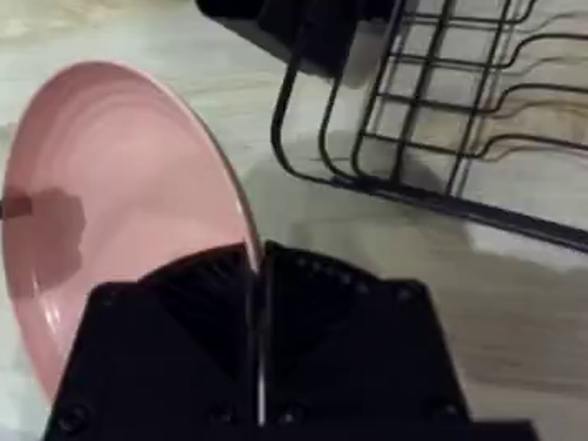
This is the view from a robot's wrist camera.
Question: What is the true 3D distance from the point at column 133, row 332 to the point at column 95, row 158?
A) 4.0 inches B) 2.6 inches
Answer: A

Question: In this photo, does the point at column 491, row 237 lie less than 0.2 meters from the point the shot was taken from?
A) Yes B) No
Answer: B

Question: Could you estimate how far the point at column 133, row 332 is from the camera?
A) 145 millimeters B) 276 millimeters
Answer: A

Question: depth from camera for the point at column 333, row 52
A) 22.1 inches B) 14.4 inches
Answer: B

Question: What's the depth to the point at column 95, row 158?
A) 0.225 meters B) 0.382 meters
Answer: A

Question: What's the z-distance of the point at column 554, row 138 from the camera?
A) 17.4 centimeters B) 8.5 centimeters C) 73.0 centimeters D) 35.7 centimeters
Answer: D

